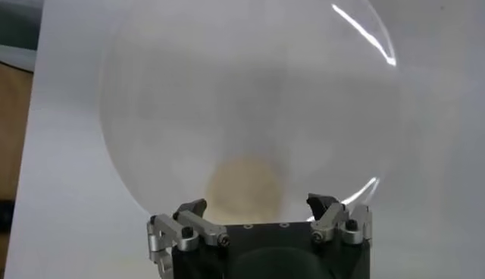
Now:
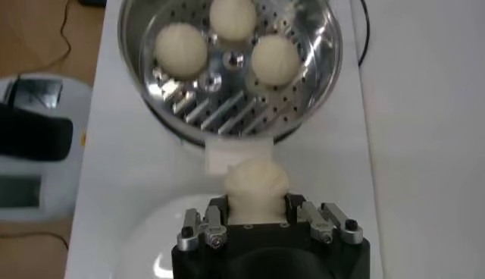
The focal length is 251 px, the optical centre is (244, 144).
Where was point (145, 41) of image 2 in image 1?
out of view
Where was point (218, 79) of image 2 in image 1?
out of view
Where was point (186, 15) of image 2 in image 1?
out of view
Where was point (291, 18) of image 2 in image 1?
out of view
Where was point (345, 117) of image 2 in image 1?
out of view
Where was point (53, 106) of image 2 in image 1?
out of view
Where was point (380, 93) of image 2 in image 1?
out of view
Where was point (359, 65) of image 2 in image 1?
out of view
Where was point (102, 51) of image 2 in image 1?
out of view
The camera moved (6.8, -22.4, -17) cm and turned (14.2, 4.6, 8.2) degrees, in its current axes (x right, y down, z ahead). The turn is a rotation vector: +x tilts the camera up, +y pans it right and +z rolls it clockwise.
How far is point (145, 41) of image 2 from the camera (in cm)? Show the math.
Match in image 1: out of view, so can't triangulate
Depth ≈ 37.8 cm
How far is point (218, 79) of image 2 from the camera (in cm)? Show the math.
Match in image 1: out of view, so can't triangulate
Depth ≈ 38.6 cm
